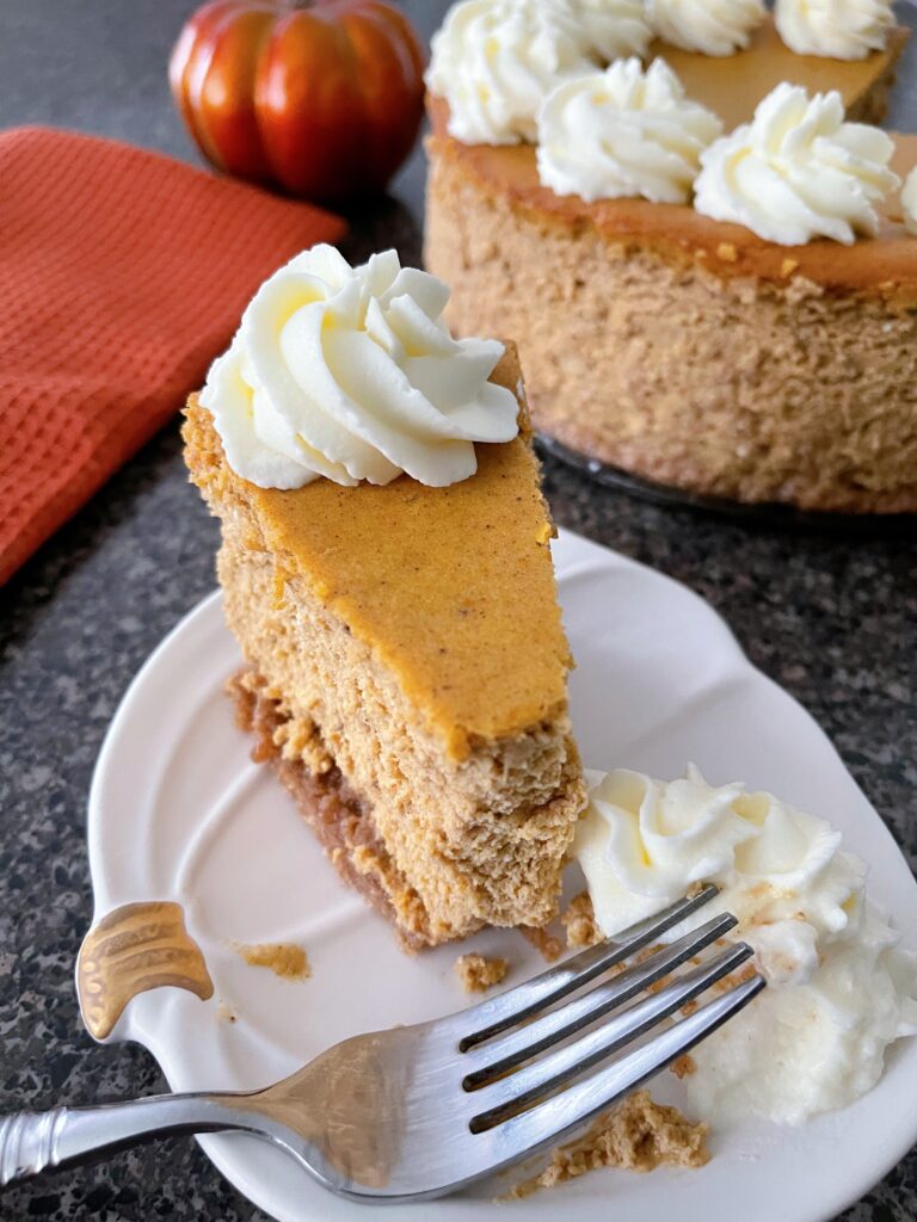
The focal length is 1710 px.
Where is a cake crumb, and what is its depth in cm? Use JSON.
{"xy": [626, 1143], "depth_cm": 24.8}
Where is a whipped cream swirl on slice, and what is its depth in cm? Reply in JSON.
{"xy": [355, 380], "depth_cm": 28.0}
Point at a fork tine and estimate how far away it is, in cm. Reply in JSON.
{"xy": [610, 1080], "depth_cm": 24.6}
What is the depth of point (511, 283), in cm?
36.5
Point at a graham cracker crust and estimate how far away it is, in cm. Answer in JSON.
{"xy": [334, 815], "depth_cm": 29.4}
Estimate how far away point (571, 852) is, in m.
0.28
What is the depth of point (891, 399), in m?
0.34
